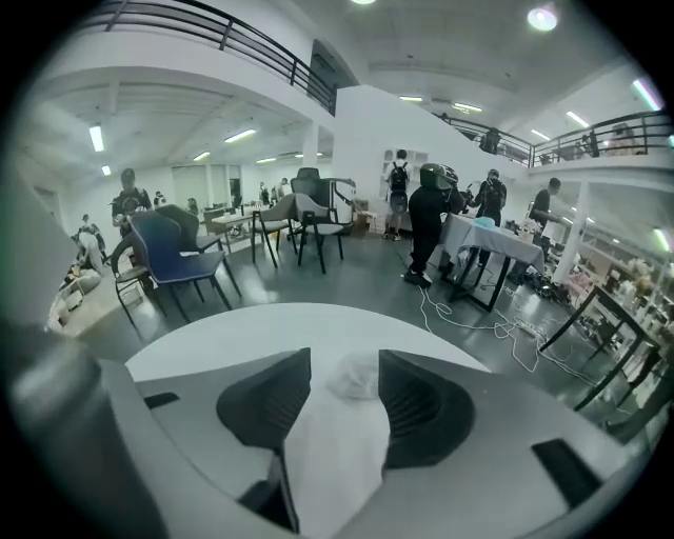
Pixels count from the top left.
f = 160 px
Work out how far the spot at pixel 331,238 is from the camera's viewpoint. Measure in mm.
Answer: 2929 millimetres
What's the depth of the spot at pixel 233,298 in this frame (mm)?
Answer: 1233 millimetres
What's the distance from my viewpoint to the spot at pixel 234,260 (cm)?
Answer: 186.1 centimetres
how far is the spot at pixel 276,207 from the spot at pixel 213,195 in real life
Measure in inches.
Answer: 221.4 inches
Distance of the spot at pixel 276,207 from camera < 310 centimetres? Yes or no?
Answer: Yes
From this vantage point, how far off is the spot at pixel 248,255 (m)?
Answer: 2.027 metres
